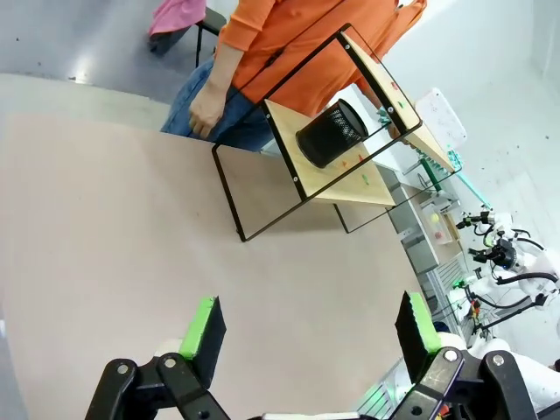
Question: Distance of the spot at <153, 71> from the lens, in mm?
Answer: 1599 mm.

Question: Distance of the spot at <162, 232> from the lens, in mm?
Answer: 473 mm.

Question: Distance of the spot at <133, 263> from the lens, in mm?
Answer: 408 mm.

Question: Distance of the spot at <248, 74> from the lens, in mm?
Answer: 665 mm.

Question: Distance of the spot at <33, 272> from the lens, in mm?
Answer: 292 mm.

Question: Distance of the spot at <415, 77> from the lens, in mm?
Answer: 2638 mm.

